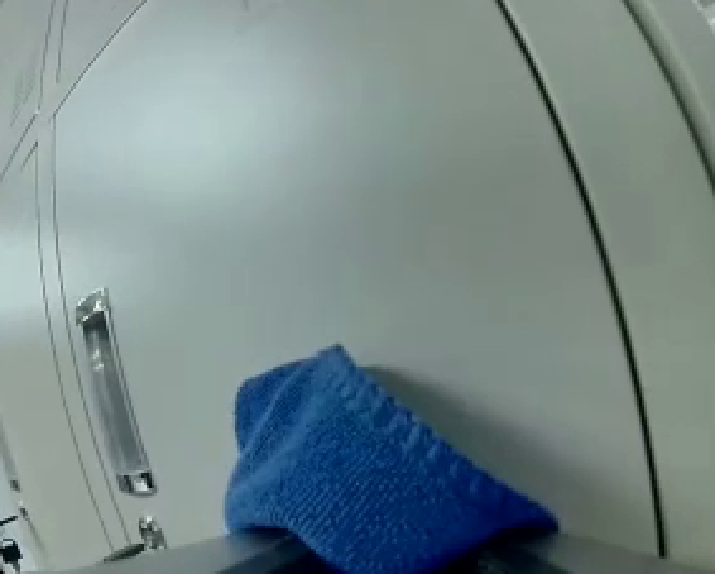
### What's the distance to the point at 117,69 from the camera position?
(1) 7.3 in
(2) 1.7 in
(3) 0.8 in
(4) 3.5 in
1

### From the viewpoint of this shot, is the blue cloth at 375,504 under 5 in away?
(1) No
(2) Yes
2

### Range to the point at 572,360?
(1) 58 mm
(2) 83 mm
2

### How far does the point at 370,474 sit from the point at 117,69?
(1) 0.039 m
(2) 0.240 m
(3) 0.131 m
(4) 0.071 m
2

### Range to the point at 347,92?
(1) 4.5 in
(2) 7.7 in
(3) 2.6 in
1

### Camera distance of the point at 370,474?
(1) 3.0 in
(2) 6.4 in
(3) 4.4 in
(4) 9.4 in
1

